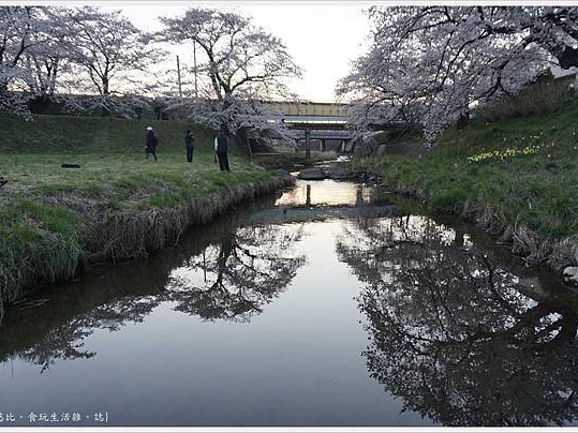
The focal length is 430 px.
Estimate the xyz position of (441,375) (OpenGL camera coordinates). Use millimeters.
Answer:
(1451, -1516, -4022)

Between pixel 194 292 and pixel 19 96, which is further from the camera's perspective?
pixel 19 96

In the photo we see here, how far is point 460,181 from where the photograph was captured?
1186 cm

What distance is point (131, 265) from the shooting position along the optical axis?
292 inches

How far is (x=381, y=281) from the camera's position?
672 cm

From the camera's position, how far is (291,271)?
754 cm

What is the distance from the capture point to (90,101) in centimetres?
2847

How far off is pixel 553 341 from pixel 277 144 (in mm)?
32198

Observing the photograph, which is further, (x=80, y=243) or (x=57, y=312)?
(x=80, y=243)

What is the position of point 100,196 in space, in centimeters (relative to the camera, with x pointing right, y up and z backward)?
(-362, 38, -830)

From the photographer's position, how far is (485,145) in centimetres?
1713

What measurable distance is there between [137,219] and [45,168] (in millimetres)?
6392

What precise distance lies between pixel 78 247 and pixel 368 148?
103 feet

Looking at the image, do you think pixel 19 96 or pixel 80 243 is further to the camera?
pixel 19 96

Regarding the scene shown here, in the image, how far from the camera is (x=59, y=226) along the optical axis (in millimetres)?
6426

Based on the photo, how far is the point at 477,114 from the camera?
2287 cm

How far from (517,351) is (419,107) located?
68.6 feet

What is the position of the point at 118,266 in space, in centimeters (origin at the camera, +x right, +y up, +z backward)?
(-288, -84, -729)

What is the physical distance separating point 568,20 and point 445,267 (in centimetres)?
865

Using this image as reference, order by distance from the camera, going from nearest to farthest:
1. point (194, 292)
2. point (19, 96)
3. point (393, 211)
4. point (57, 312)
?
point (57, 312)
point (194, 292)
point (393, 211)
point (19, 96)

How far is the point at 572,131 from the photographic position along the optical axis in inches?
501

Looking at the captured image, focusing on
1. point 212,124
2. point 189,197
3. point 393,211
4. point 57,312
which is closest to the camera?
point 57,312

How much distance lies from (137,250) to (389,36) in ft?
29.2
